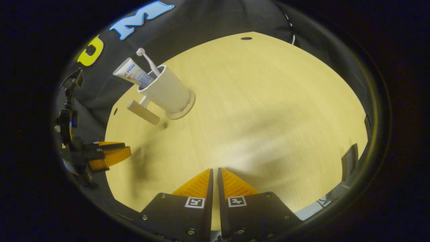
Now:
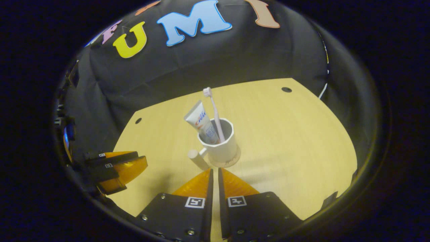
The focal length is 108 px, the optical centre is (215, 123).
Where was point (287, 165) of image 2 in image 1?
[255, 103]
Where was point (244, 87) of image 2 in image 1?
[202, 48]
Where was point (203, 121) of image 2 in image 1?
[133, 71]
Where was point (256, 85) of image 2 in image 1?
[214, 43]
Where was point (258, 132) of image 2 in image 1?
[214, 78]
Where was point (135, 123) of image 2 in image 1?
[114, 114]
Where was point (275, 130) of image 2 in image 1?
[233, 72]
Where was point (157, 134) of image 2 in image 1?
[129, 114]
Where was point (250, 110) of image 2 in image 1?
[205, 63]
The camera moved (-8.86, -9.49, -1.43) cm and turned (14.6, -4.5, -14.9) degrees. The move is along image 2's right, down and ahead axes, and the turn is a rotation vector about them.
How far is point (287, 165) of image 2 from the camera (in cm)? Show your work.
Same point in image 1: (255, 103)
Lens distortion: too large to triangulate
Estimated depth ≈ 22.3 cm
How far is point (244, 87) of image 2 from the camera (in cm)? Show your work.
Same point in image 1: (202, 48)
Lens distortion: too large to triangulate
Estimated depth ≈ 53.6 cm
